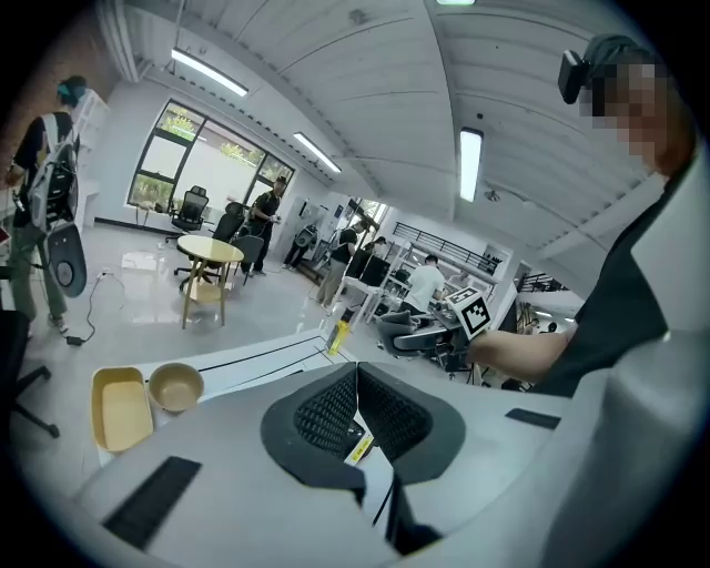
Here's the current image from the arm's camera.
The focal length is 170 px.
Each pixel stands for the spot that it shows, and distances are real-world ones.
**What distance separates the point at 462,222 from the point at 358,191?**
Approximately 293 cm.

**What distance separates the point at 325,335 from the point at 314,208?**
Approximately 471 cm.

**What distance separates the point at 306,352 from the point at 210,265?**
Approximately 206 cm.

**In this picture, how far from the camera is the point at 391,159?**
It's roughly 258 cm from the lens.

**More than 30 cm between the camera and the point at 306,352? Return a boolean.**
True

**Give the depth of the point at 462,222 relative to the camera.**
338 cm, roughly.

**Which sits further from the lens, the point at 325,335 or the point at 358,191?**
Looks like the point at 358,191.

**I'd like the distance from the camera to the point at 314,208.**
465 cm, roughly.

